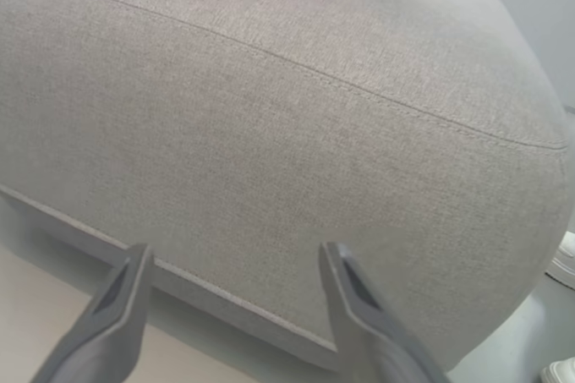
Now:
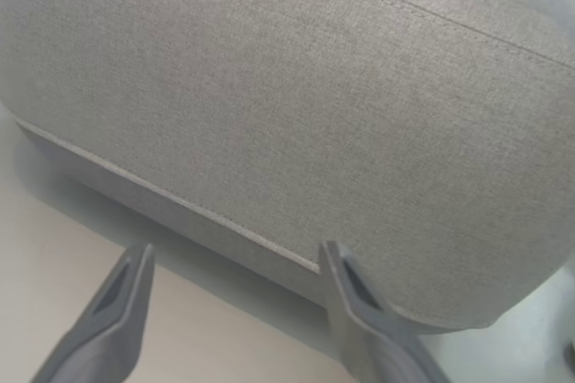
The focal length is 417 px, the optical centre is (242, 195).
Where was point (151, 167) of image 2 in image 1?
[118, 227]
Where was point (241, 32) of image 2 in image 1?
[193, 108]
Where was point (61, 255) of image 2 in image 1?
[34, 311]
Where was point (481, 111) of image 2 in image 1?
[416, 180]
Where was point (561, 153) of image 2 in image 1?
[493, 217]
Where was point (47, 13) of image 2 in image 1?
[13, 85]
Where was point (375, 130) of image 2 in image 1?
[322, 197]
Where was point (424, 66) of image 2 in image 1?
[361, 140]
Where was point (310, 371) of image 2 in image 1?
out of view
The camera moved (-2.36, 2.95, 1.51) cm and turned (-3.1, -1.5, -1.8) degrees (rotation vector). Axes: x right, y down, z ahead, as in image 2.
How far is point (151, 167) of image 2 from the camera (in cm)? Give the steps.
Match in image 1: (118, 227)
Lens distortion: small
With the camera's turn undone = (118, 227) rotated by (3.1, 1.5, 1.8) degrees = (129, 201)
Shift in y = 201 - 167 = 34 px
Pixels from centre = 201 - 195 = 6 px
Depth = (focal length * move down - pixels from centre * move ahead) / shift = (417 * 2.95 - 6 * 1.51) / 34 = (1230.15 - 9.06) / 34 = 1221.09 / 34 = 35.9 cm
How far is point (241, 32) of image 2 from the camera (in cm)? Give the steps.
Match in image 1: (193, 108)
Lens distortion: small
With the camera's turn undone = (193, 108) rotated by (3.1, 1.5, 1.8) degrees = (207, 83)
Shift in y = 83 - 32 = 51 px
Pixels from centre = 83 - 195 = -112 px
Depth = (focal length * move down - pixels from centre * move ahead) / shift = (417 * 2.95 - (-112) * 1.51) / 51 = (1230.15 - (-169.12)) / 51 = 1399.27 / 51 = 27.4 cm
